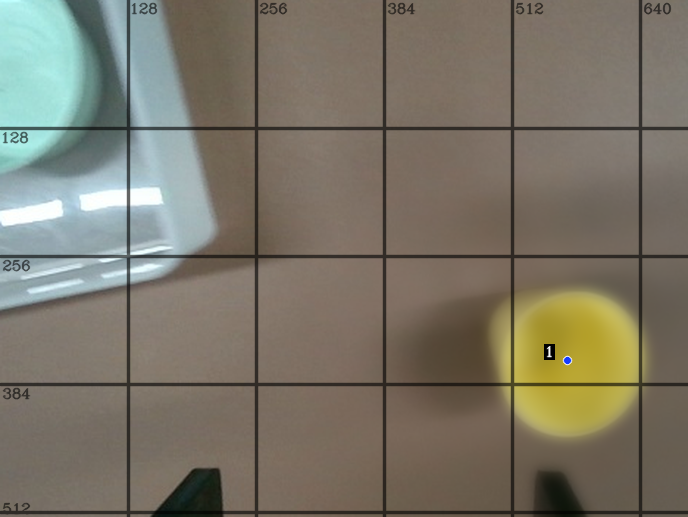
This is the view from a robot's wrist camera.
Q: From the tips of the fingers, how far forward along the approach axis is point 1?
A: 20.1 cm
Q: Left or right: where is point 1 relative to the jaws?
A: right
